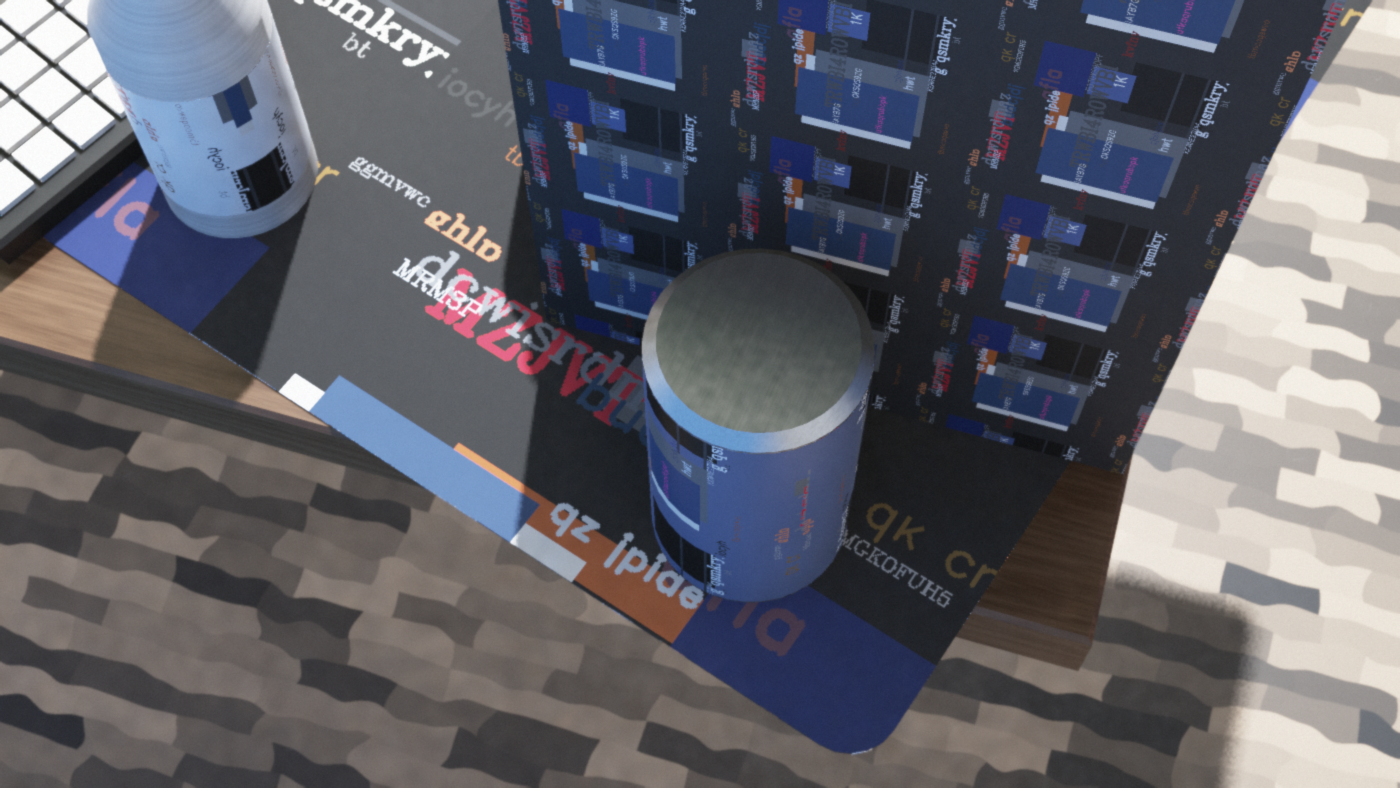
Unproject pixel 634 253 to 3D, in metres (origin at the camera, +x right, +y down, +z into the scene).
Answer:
(-0.021, -0.046, 0.605)

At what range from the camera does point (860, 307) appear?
531mm

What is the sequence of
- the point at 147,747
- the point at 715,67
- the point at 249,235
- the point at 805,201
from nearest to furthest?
the point at 715,67 → the point at 805,201 → the point at 249,235 → the point at 147,747

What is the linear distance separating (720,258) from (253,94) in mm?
189

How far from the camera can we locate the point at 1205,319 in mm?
1474

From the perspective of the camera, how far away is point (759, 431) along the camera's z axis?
50.9 cm

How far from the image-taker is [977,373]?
606 millimetres

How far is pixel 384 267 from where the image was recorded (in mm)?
676

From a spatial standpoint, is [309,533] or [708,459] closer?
[708,459]

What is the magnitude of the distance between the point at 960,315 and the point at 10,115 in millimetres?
362

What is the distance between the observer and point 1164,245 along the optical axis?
51.5 cm

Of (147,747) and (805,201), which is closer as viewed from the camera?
(805,201)

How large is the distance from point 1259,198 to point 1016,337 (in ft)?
3.356

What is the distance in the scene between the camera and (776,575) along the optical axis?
1.946ft

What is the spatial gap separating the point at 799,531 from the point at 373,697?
82.8 cm

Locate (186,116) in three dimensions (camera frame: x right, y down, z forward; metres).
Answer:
(-0.170, -0.092, 0.616)

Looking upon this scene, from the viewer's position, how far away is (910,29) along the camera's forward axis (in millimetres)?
468
